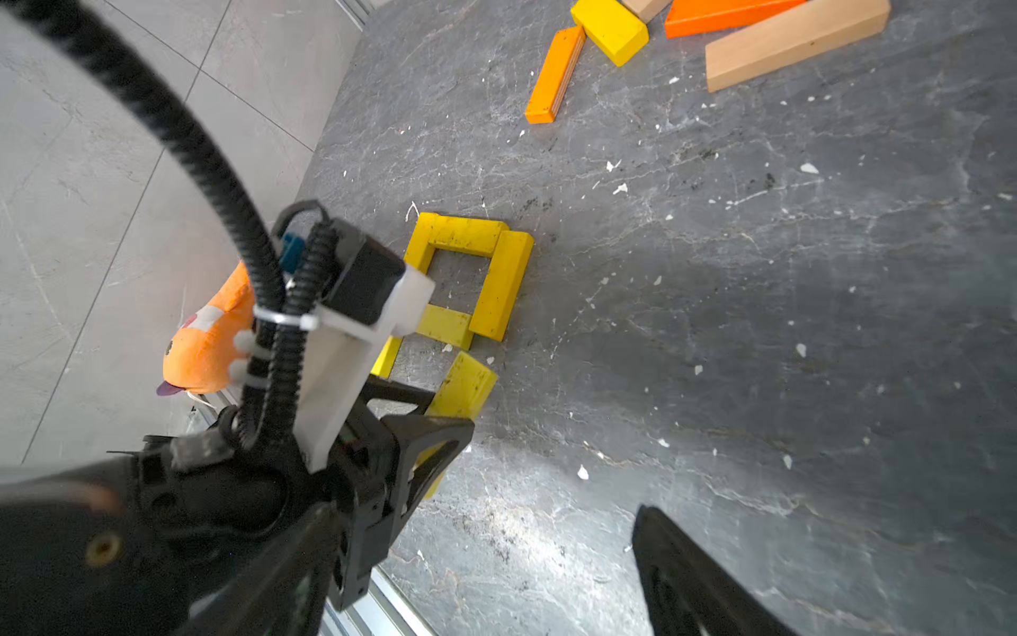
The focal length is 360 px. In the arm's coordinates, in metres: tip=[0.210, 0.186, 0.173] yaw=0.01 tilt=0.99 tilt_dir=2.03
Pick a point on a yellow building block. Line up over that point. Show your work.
Yellow building block: pixel (510, 259)
Spot straight below the gripper: (635, 495)
Error right in the image ≈ -0.075 m
Error up in the image ≈ 0.173 m
Image right, in the arm's axes = (cos(yaw), sin(yaw)) = (cos(0.01), sin(0.01)) = (1.000, 0.010)
Image up, in the arm's axes = (-sin(yaw), cos(yaw)) = (-0.010, 1.000)
Move = error right × image right + error up × image up = -0.075 × (1.000, 0.010) + 0.173 × (-0.010, 1.000) = (-0.077, 0.172) m
Target = tip + move = (0.210, 0.186) + (-0.077, 0.172) = (0.133, 0.358) m
Distance to move = √((-0.077)² + 0.172²) = 0.188 m
Lined up to begin with (within 0.02 m)? 0.188 ≥ 0.02, so no
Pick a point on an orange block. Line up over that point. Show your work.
Orange block: pixel (567, 45)
Spot straight below the gripper: (635, 495)
Error right in the image ≈ -0.004 m
Error up in the image ≈ 0.368 m
Image right, in the arm's axes = (cos(yaw), sin(yaw)) = (cos(0.01), sin(0.01)) = (1.000, 0.010)
Image up, in the arm's axes = (-sin(yaw), cos(yaw)) = (-0.010, 1.000)
Move = error right × image right + error up × image up = -0.004 × (1.000, 0.010) + 0.368 × (-0.010, 1.000) = (-0.008, 0.368) m
Target = tip + move = (0.210, 0.186) + (-0.008, 0.368) = (0.202, 0.554) m
Distance to move = √((-0.008)² + 0.368²) = 0.368 m
Lined up to begin with (within 0.02 m)? 0.368 ≥ 0.02, so no
